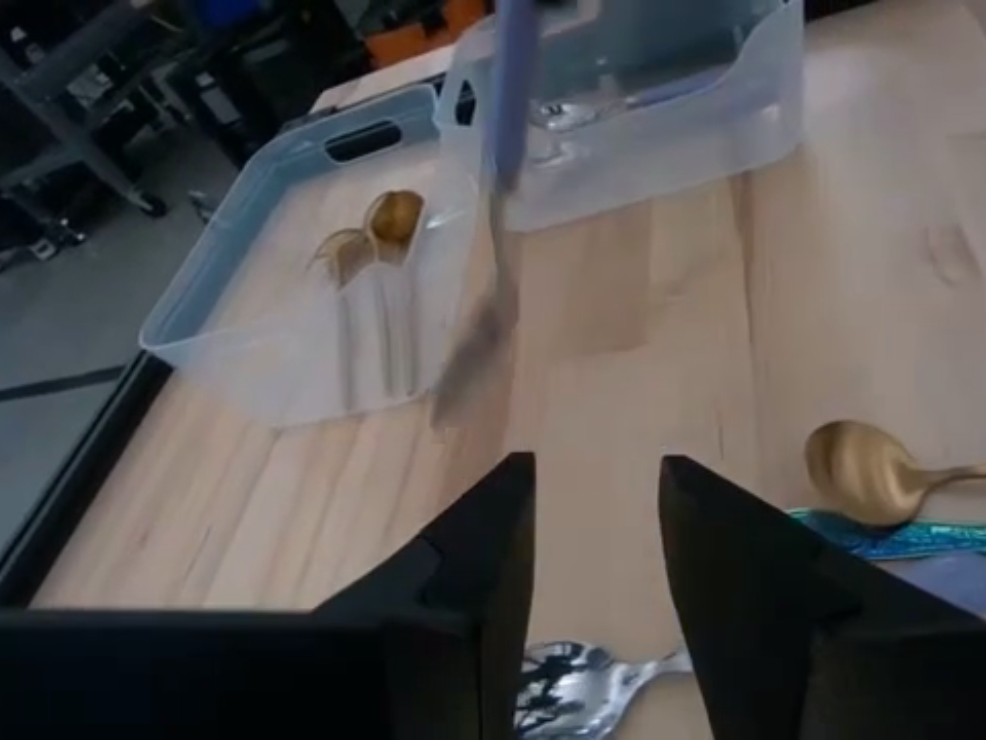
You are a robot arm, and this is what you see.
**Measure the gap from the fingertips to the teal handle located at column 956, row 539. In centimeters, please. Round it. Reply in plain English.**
The distance from the fingertips to the teal handle located at column 956, row 539 is 15 centimeters.

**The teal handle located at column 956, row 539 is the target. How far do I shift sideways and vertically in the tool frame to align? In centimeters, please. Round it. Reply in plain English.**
The sideways and vertical offset from the gripper's axis to the teal handle located at column 956, row 539 is 12 centimeters to the right and 6 centimeters down.

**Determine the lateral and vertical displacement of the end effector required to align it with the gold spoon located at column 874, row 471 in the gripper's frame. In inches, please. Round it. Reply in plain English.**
The sideways and vertical offset from the gripper's axis to the gold spoon located at column 874, row 471 is 4 inches to the right and 2 inches down.

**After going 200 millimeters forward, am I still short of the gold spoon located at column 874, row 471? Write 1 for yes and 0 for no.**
0

